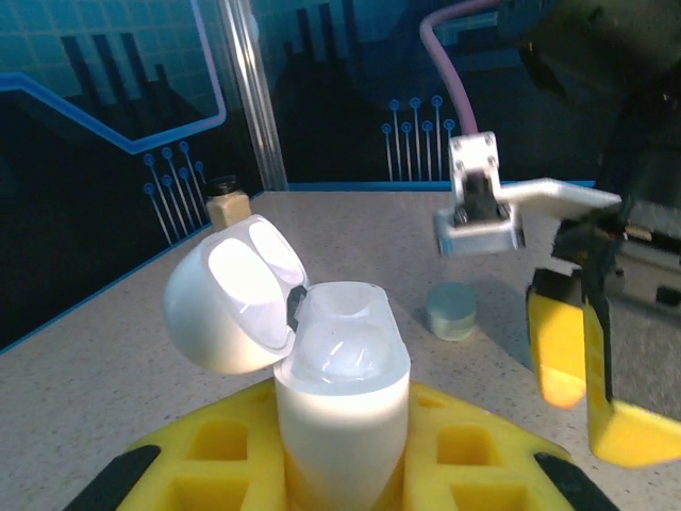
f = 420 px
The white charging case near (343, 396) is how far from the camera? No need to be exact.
The camera is 5 cm from the white charging case near (343, 396).

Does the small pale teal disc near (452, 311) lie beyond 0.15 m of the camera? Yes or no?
yes

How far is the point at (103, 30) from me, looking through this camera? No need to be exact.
It's roughly 55 cm from the lens.

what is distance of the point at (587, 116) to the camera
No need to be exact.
It's about 59 cm away.

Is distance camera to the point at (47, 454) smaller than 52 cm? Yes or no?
yes

